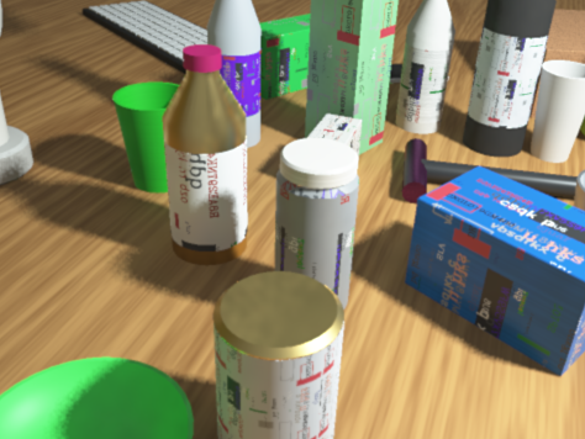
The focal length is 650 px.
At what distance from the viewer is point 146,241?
612 millimetres

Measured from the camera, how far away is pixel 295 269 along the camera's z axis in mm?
490

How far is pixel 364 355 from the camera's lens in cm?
49.1

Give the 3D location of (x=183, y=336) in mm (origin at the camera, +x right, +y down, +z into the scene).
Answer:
(-83, 89, 506)

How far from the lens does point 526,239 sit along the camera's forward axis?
47.2cm

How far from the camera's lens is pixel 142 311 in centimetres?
52.9

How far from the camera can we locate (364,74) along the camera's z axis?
28.29 inches

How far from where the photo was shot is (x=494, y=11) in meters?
0.712

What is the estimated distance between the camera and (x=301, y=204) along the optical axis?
0.458 m

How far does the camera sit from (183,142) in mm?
521

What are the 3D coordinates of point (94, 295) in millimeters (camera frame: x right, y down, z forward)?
(-161, 62, 545)
